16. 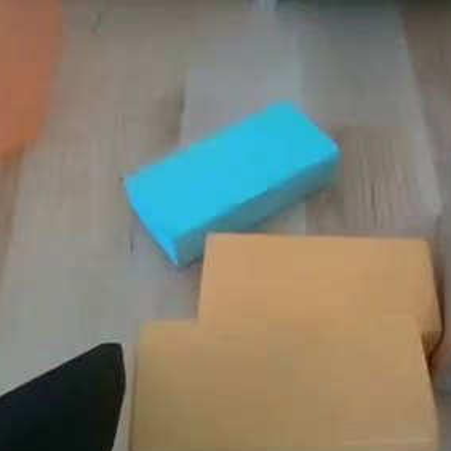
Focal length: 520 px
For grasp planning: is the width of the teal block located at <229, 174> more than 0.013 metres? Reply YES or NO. YES.
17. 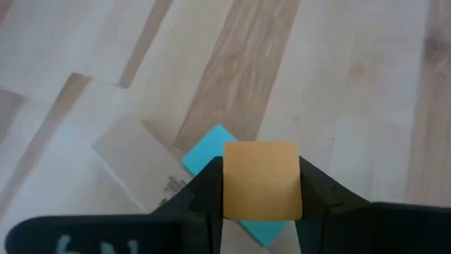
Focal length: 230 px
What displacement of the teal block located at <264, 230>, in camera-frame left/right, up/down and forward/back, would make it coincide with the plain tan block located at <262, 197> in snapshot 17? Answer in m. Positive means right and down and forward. (-0.005, -0.025, -0.029)
